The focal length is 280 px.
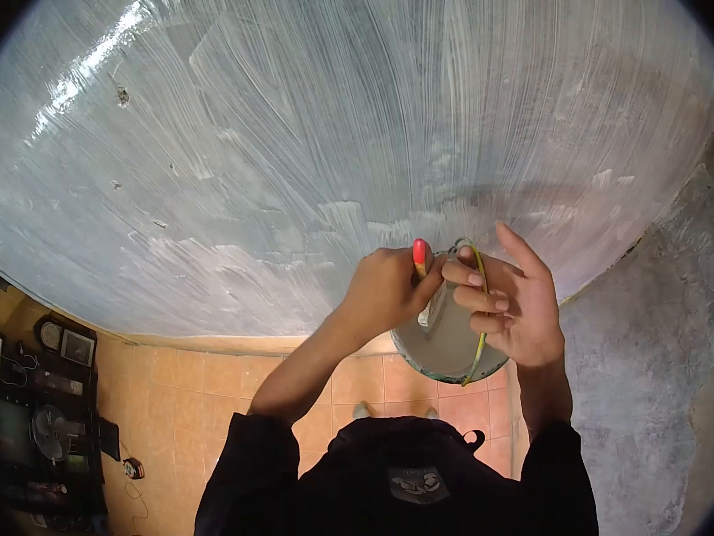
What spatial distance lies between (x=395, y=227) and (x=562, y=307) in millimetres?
835

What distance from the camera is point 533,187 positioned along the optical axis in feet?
1.188

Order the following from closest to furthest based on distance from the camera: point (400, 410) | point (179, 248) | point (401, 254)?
point (401, 254) → point (179, 248) → point (400, 410)

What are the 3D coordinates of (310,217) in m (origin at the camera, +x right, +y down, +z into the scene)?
(-0.077, -0.083, 0.447)

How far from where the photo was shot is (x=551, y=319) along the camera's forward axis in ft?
0.651

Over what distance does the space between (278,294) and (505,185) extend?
0.608 metres

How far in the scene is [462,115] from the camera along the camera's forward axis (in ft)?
0.874

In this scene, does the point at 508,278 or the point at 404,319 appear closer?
the point at 508,278

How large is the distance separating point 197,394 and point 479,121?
1959 millimetres

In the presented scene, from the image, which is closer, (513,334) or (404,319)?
(513,334)

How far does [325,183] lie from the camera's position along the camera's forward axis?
374 millimetres

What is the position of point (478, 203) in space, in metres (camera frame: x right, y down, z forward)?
(0.196, -0.106, 0.408)

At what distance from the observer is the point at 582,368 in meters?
0.696

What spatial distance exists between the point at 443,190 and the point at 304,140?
0.701 ft

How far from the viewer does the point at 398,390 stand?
1.404 metres

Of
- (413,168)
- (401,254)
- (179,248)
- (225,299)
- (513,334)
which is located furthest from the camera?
(225,299)

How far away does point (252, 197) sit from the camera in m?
0.393

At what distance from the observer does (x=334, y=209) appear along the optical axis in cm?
42.7

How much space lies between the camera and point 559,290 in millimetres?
755

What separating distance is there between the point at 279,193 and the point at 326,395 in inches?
52.64

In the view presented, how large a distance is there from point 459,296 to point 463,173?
20.9 centimetres

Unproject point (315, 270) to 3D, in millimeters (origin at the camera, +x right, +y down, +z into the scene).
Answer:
(-92, 5, 611)

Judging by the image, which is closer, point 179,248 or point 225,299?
point 179,248
